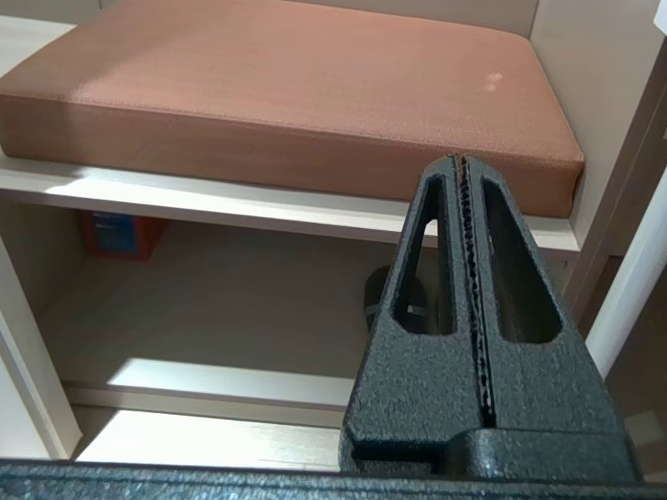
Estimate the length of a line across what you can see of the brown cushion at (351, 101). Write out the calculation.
Actual size: about 65.6 cm
Endpoints: (19, 63), (569, 126)
Apparent size = sqrt((569 - 19)^2 + (126 - 63)^2) = 554 px
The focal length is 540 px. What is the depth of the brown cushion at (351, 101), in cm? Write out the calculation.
Distance from the camera = focal length * actual size / apparent size = 540 * 65.6 / 554 = 63.9 cm
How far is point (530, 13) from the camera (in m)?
0.937
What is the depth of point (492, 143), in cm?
61.6
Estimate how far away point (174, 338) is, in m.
0.851
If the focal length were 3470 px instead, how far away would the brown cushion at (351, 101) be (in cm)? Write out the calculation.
Distance from the camera = focal length * actual size / apparent size = 3470 * 65.6 / 554 = 410.9 cm
